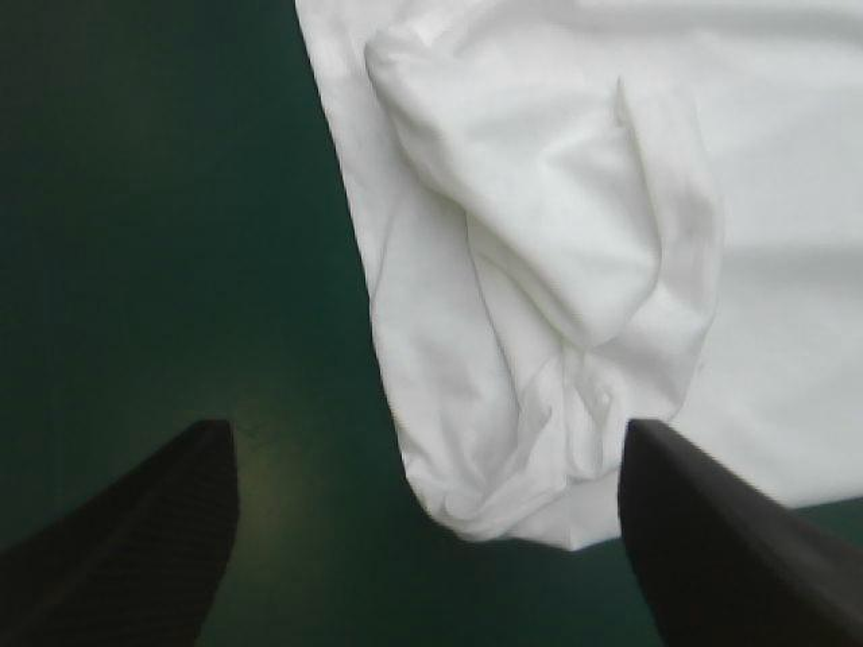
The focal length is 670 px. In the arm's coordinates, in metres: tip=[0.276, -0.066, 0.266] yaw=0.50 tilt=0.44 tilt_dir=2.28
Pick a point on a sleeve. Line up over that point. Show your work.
Sleeve: pixel (540, 229)
Where the gripper would land: (471, 383)
Offset right in the image: about 0.031 m
Offset up in the image: about 0.064 m
Image right, in the arm's axes = (cos(yaw), sin(yaw)) = (cos(0.50), sin(0.50)) = (0.878, 0.479)
Image up, in the arm's axes = (-sin(yaw), cos(yaw)) = (-0.479, 0.878)
Move = offset right * image right + offset up * image up = 0.031 * (0.878, 0.479) + 0.064 * (-0.479, 0.878) = (-0.003, 0.071) m
Target = tip + move = (0.276, -0.066) + (-0.003, 0.071) = (0.273, 0.005) m
Length of the move = sqrt((-0.003)^2 + 0.071^2) = 0.071 m
Lined up before the move (within 0.02 m)? 0.071 >= 0.02, so no
